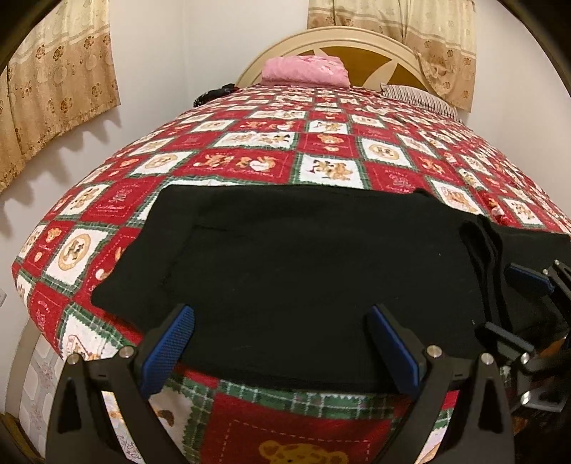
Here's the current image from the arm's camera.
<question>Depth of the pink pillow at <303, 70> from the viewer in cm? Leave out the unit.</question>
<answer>104.1</answer>
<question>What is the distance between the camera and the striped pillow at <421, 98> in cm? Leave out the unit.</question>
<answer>100.9</answer>
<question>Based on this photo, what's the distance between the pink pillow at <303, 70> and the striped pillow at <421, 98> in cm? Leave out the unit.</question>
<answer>82.8</answer>
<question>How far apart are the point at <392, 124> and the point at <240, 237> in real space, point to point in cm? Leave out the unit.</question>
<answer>51.4</answer>
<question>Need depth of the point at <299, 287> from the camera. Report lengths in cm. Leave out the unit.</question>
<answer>12.2</answer>
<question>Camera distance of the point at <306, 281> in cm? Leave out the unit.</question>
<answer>12.4</answer>
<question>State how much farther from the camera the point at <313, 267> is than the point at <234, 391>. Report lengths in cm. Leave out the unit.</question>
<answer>3.7</answer>
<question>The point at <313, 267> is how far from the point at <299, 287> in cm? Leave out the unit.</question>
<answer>1.5</answer>
